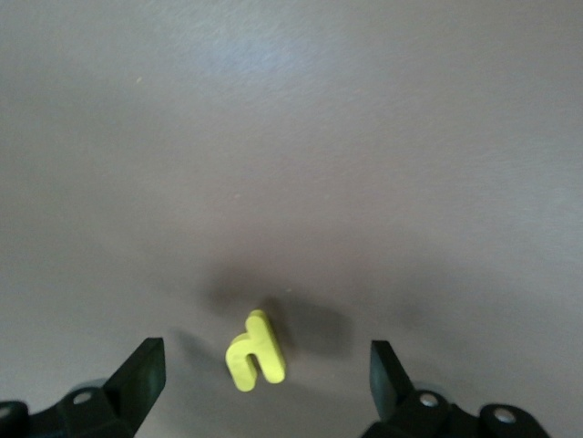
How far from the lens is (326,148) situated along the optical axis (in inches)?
5.92

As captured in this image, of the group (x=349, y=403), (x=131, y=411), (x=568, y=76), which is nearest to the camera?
(x=131, y=411)

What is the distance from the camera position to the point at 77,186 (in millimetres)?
159

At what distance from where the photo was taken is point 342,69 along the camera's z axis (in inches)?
5.73

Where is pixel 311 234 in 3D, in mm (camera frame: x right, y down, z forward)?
(8, 6, 156)

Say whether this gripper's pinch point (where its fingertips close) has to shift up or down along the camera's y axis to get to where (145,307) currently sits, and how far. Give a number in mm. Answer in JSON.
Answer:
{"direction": "up", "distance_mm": 19}

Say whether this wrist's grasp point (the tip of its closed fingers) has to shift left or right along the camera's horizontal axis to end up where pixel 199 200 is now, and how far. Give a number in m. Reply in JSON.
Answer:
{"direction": "left", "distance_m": 0.031}

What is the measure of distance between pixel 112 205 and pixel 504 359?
0.192 m

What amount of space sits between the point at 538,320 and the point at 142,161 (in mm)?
191

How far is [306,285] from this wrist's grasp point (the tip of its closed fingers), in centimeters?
3.5

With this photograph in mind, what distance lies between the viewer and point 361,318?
0.161 metres

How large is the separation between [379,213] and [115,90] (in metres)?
0.126

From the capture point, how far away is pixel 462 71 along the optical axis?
14.3 centimetres

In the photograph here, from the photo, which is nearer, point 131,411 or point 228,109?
point 131,411

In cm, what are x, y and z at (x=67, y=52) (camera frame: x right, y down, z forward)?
(-9.7, -7.2, 15.0)

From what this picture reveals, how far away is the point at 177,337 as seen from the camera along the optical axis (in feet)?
0.548

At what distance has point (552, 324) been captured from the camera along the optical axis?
15.6cm

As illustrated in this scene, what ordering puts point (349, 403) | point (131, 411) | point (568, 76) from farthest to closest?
1. point (349, 403)
2. point (568, 76)
3. point (131, 411)

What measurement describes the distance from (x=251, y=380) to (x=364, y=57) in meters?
0.148

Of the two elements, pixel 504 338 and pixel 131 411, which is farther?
pixel 504 338

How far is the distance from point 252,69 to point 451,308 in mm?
136

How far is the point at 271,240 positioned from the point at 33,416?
10.0 centimetres

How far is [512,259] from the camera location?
0.502ft

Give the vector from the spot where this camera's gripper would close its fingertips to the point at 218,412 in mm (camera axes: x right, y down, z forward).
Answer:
(-26, 35, 8)

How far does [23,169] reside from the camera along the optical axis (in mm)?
159

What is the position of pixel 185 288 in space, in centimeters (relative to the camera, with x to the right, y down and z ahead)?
(-5.0, 3.2, 16.3)
